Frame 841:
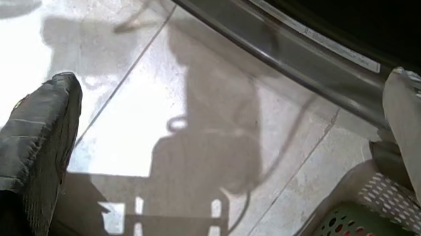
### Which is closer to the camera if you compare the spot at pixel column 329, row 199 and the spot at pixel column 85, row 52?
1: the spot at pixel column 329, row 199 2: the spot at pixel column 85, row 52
2

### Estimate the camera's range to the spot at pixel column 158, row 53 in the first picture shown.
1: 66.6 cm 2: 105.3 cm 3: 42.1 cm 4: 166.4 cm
1

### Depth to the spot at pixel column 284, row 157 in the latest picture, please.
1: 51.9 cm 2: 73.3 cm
2

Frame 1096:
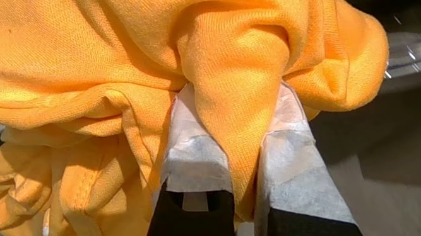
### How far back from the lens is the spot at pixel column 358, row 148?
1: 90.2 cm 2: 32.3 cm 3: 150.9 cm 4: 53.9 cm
1

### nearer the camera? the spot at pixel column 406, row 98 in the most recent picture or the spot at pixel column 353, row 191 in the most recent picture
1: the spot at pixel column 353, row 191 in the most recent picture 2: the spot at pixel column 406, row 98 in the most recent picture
2

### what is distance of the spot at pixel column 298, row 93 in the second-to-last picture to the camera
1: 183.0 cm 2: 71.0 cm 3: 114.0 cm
2

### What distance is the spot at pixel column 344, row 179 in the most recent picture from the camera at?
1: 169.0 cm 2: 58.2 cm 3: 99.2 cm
3

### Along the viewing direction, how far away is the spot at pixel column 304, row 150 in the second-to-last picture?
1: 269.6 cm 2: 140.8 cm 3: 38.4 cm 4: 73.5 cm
4

